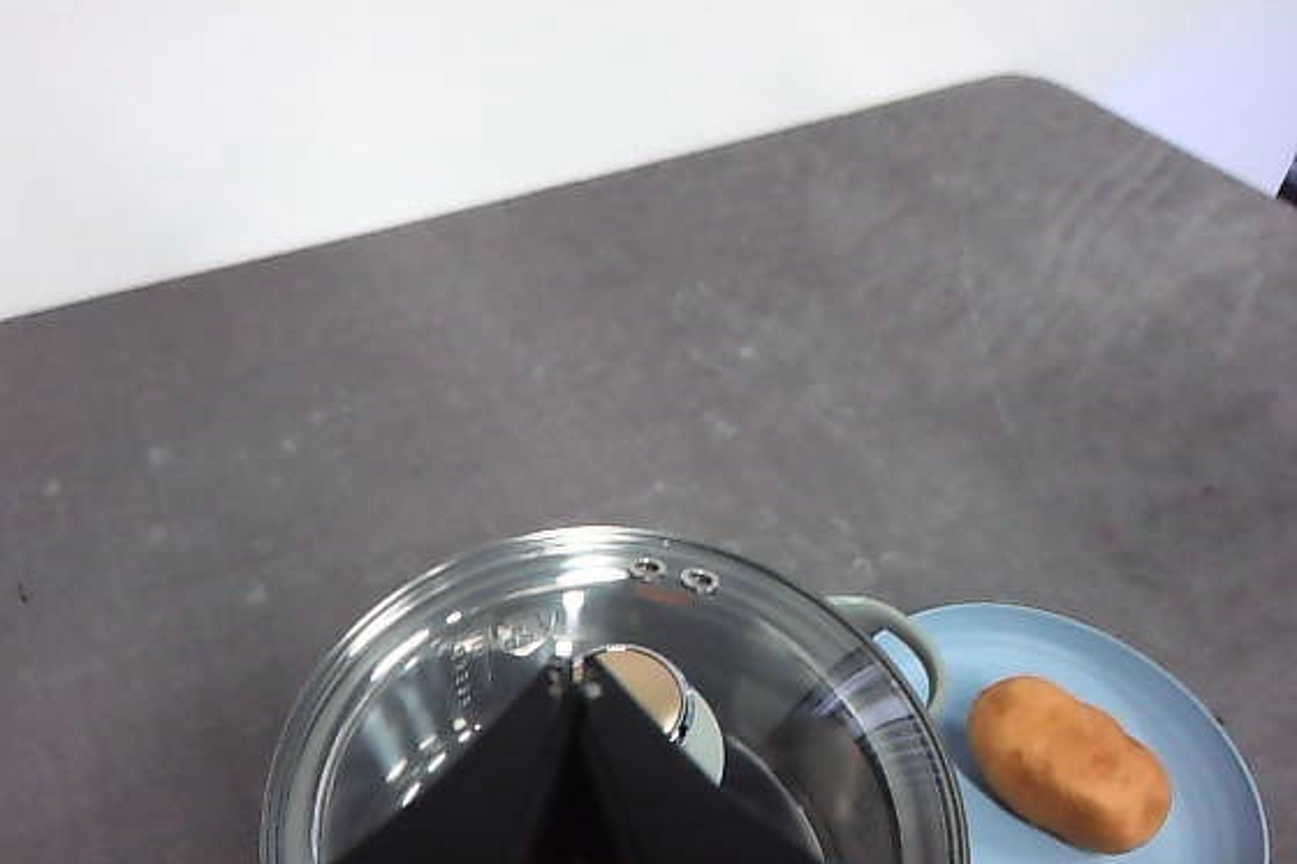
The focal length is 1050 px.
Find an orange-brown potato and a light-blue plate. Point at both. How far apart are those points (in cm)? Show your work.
Orange-brown potato: pixel (1071, 760), depth ≈ 46.9 cm
Light-blue plate: pixel (1200, 760), depth ≈ 51.9 cm
Offset in the image plane ≈ 8.8 cm
Depth offset = 51.9 − 46.9 = 5.0 cm
Straight-line distance = √(offset in the image plane² + depth offset²) = √(8.8² + 5.0²) = 10.1 cm
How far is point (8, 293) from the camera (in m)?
0.774
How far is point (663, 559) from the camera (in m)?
0.444
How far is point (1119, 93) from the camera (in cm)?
117.7
